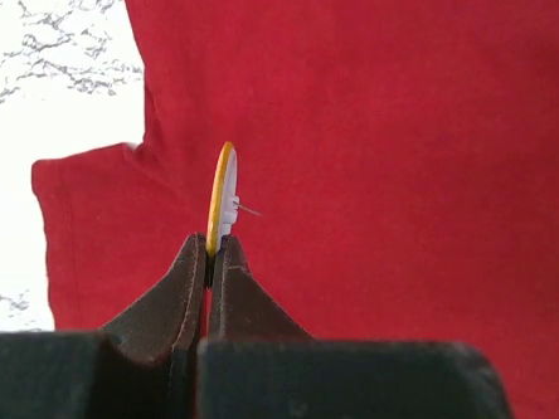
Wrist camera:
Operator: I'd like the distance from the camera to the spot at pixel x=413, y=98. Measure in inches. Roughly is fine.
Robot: 9
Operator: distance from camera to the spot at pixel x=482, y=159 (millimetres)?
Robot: 240
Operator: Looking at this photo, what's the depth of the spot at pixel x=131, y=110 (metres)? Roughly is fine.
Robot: 0.29
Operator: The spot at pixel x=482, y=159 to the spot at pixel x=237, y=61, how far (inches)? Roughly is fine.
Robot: 5
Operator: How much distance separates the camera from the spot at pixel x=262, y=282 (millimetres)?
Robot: 290
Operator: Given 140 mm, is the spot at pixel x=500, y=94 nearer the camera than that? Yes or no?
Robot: no
